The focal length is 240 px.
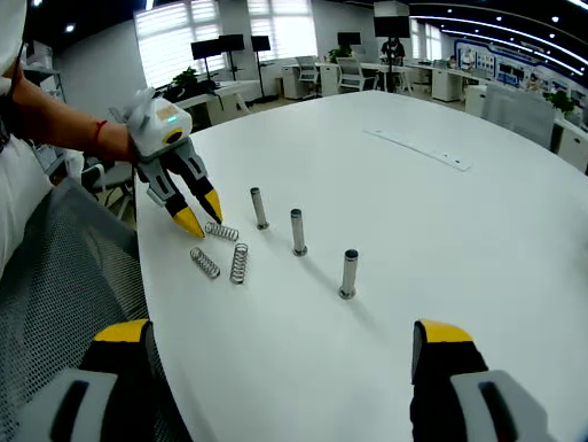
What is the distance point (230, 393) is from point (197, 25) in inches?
199.28

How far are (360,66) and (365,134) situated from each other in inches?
131.73

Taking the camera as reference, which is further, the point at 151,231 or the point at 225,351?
the point at 151,231

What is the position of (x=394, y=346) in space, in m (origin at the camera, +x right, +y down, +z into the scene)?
(0.091, 0.113, 0.183)

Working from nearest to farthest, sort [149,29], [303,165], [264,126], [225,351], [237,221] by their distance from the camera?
1. [225,351]
2. [237,221]
3. [303,165]
4. [264,126]
5. [149,29]

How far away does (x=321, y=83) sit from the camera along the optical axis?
3.693m

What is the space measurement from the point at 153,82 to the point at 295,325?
185.86 inches

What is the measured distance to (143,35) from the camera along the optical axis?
268.6 centimetres

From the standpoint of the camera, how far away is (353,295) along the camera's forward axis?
0.761ft

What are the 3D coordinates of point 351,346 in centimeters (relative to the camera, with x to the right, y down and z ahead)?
(5.2, 11.1, 19.1)

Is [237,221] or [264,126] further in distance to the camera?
[264,126]

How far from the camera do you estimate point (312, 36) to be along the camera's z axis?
4.318m

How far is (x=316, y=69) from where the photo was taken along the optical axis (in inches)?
145.28

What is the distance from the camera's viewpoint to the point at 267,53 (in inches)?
162.03

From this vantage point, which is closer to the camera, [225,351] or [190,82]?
[225,351]

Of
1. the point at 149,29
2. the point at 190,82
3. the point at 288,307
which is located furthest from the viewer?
the point at 149,29

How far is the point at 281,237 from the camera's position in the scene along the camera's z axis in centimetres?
31.3

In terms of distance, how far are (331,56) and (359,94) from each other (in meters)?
3.350

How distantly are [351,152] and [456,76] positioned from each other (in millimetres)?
5847

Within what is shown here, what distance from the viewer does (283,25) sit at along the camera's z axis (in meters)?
3.912

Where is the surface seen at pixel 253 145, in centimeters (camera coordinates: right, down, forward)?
(-10.1, -19.2, 58.9)

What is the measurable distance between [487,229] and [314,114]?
2.211 feet

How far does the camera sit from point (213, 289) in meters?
0.254
